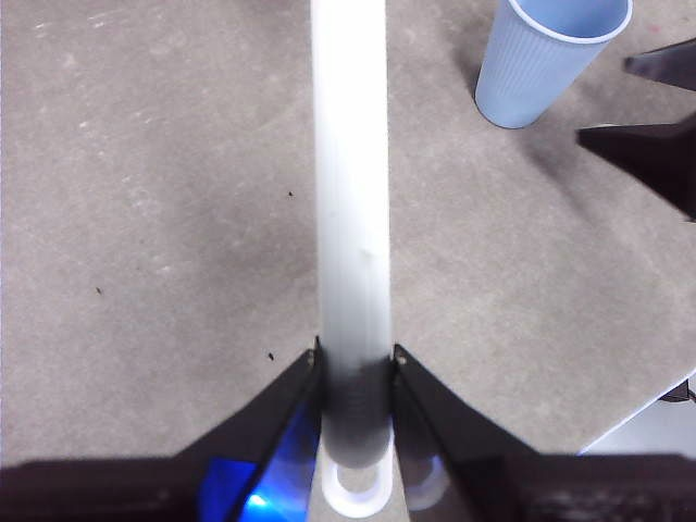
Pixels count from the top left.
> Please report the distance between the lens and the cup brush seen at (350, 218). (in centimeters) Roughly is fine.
~11 centimeters
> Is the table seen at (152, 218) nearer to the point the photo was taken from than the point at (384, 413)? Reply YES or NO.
NO
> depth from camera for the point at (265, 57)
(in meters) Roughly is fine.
~0.41 meters
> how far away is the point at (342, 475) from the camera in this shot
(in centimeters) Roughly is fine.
~13 centimeters
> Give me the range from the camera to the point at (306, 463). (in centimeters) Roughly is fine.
~11 centimeters
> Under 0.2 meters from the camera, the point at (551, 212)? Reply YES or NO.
NO
